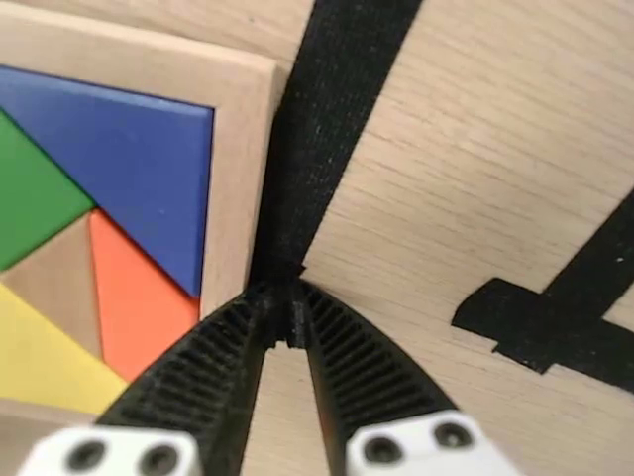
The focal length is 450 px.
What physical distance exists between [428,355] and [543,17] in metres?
0.089

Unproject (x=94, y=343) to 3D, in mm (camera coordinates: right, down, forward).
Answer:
(-60, 31, 124)

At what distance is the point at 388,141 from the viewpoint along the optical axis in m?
0.098

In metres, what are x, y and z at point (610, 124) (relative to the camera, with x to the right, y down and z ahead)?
(0.062, -0.022, 0.094)

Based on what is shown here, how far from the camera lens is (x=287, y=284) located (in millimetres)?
118

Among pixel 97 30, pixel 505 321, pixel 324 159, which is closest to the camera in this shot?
pixel 97 30

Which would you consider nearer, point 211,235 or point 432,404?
point 432,404

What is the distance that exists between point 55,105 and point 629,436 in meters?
0.185

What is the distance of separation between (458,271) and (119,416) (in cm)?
8.2

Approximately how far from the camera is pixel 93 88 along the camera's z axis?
8.4 centimetres

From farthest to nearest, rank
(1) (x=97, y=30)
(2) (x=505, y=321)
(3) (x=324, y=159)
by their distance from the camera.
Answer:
(2) (x=505, y=321)
(3) (x=324, y=159)
(1) (x=97, y=30)

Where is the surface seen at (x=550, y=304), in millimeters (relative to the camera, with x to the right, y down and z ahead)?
(62, 19, 118)

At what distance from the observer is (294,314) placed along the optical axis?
11.3 cm

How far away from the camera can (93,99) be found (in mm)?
85

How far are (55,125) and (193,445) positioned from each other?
0.066 m

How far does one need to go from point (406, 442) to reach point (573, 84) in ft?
0.246

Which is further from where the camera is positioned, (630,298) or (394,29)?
(630,298)

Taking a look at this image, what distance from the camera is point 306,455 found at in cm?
15.8

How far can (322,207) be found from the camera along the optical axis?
10.7 centimetres

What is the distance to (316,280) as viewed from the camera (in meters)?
0.118

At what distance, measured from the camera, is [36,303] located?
0.117m

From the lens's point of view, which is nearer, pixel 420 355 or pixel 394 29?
pixel 394 29

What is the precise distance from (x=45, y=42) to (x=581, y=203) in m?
0.115
